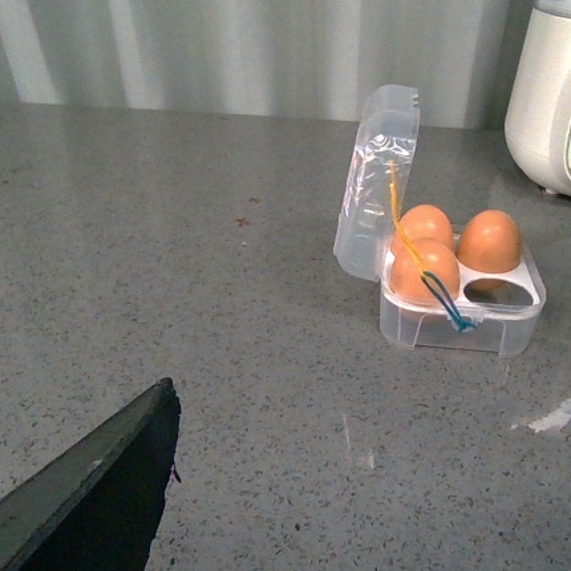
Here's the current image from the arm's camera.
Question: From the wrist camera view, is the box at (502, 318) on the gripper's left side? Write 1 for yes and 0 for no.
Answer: 0

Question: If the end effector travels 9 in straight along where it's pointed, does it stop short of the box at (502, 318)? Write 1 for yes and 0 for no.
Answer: 0

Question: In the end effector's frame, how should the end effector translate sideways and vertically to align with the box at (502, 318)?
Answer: 3.1 in to the right and 3.8 in down

